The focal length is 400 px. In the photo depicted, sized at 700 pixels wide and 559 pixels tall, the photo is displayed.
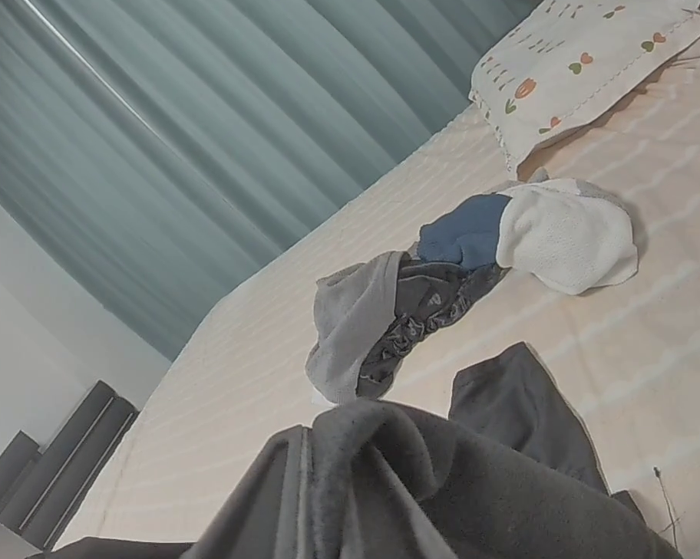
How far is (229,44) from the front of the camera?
146.1 cm

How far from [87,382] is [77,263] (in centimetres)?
90.5

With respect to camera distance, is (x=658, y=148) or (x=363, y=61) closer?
(x=658, y=148)

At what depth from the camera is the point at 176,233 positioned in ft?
7.13

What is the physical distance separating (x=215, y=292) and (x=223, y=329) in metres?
0.99

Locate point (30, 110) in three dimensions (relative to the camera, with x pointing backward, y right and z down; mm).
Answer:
(-1802, -1934, -976)

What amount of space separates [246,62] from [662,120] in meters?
1.55

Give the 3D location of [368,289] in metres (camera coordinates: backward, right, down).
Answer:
(-0.567, 0.027, 0.015)

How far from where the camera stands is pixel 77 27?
57.40 inches

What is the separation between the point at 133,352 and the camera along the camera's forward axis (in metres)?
2.81

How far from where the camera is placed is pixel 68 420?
8.018ft

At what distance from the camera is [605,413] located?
310mm

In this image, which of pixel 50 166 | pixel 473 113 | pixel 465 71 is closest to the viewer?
pixel 473 113

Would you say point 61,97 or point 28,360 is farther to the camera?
point 28,360

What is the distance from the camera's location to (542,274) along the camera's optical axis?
0.43 metres

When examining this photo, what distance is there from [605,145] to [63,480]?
3086 mm

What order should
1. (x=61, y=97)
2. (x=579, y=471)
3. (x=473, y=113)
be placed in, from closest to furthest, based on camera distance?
(x=579, y=471) → (x=473, y=113) → (x=61, y=97)

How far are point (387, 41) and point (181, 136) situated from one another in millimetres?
1095

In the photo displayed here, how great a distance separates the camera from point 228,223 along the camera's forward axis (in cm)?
205.6

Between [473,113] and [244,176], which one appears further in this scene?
[244,176]

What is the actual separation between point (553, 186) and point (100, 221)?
101.67 inches

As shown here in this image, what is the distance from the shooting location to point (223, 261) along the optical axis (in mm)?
2233

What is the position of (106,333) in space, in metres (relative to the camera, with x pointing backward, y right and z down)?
(-2.706, -1.838, 0.456)
